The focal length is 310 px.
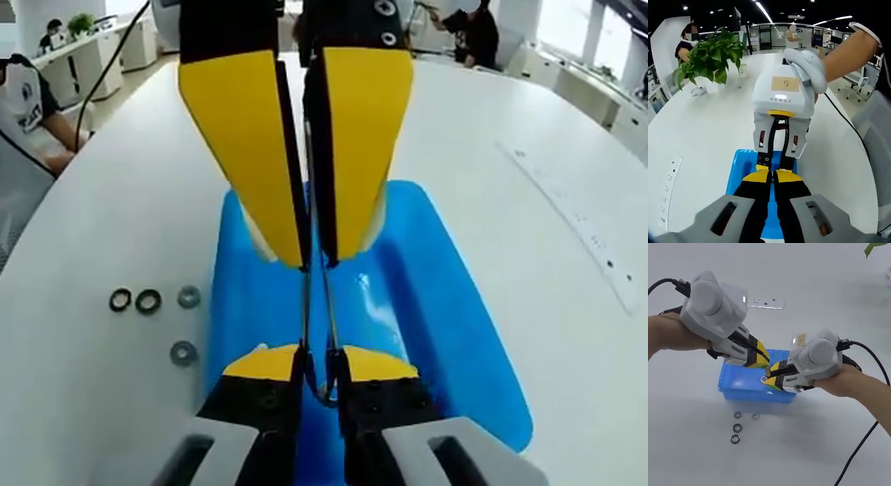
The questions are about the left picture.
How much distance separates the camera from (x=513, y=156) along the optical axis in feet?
1.106

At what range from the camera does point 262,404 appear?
7.2 cm

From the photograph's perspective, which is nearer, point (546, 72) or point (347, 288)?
point (347, 288)

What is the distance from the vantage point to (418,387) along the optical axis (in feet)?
0.258

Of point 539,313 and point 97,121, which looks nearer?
point 539,313

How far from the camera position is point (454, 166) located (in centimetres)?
30.5

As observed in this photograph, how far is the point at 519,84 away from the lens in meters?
0.664

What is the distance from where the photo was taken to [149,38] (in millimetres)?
2864

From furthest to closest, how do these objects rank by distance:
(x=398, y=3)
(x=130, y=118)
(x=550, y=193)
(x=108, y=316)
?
(x=130, y=118)
(x=550, y=193)
(x=108, y=316)
(x=398, y=3)

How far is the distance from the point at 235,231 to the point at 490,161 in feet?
1.005

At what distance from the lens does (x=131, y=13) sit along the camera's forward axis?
2787 mm

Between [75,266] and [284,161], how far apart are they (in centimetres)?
22.8

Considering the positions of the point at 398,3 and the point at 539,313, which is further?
the point at 539,313

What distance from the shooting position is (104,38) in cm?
201.0

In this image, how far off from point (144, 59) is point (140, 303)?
13.999 ft

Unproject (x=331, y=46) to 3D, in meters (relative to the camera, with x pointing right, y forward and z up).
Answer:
(0.002, 0.056, 0.042)

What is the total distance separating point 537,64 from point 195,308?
3542 mm

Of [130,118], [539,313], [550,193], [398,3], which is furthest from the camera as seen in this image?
[130,118]

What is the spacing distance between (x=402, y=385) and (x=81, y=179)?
0.359 m

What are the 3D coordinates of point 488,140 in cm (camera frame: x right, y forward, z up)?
(23.0, 36.0, 13.7)

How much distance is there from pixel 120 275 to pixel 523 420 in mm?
249

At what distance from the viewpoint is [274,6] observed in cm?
5.4

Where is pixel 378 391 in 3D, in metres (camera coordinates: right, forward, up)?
(0.015, 0.079, -0.043)
